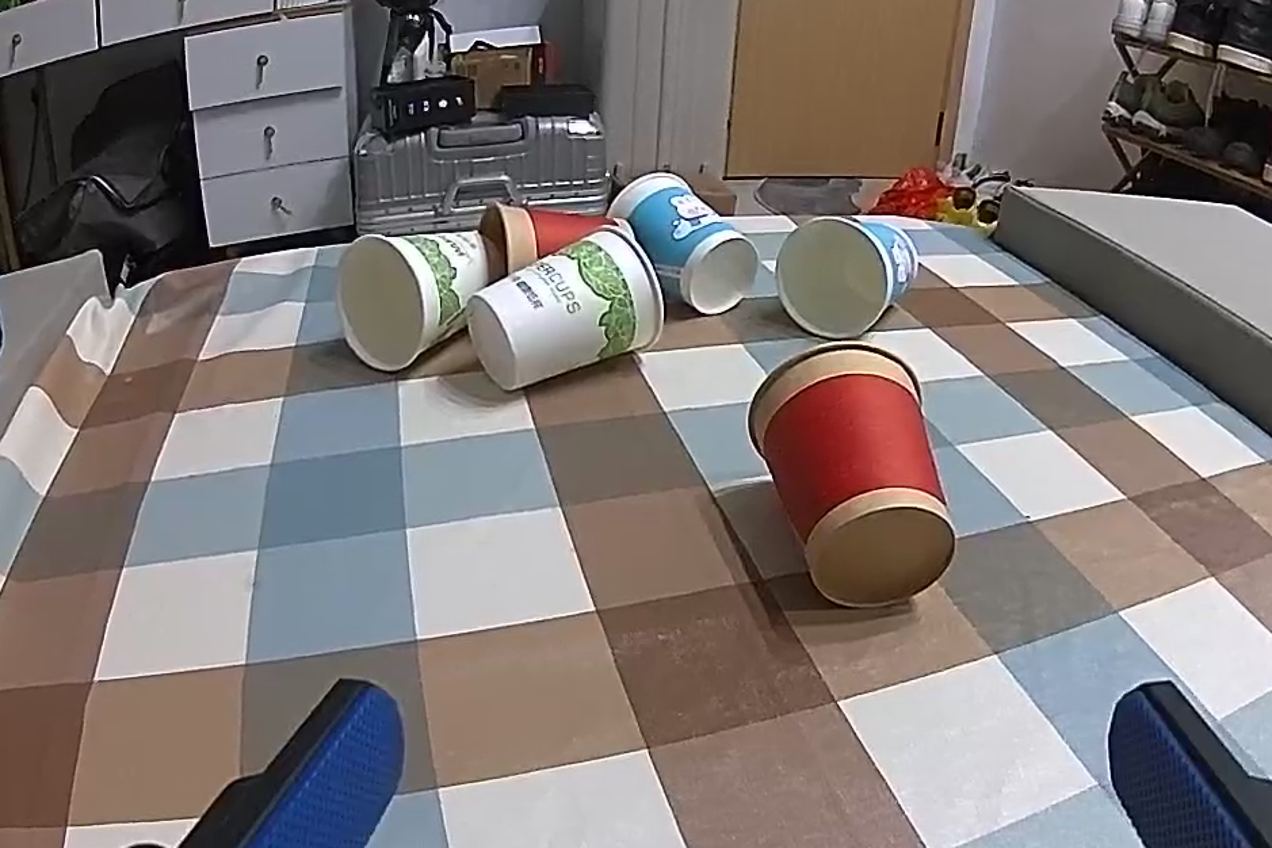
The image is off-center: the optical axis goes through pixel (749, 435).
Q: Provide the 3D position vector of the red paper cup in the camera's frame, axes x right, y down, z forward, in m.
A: [0.033, 0.006, 0.281]
